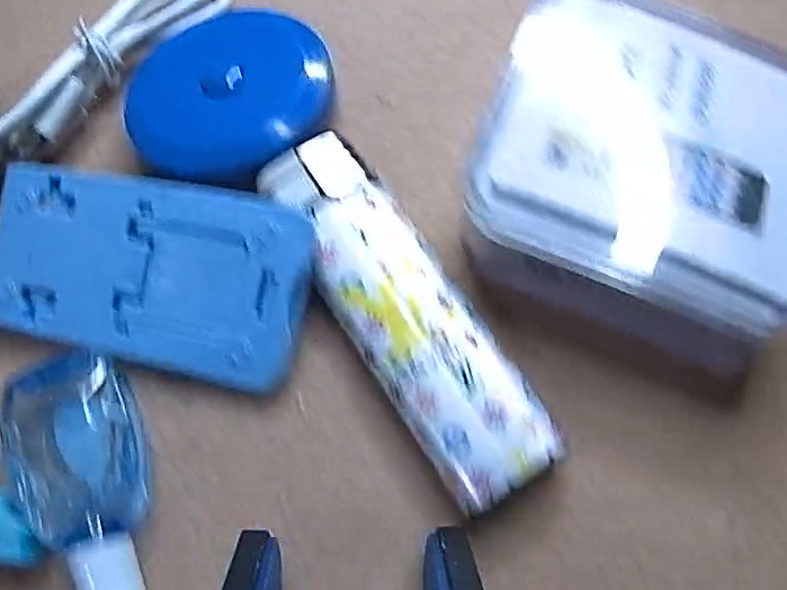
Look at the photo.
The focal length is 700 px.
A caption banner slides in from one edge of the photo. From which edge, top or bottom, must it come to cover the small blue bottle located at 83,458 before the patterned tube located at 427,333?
bottom
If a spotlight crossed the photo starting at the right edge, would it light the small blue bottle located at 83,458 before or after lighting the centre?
after
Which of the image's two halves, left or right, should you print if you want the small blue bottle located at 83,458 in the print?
left
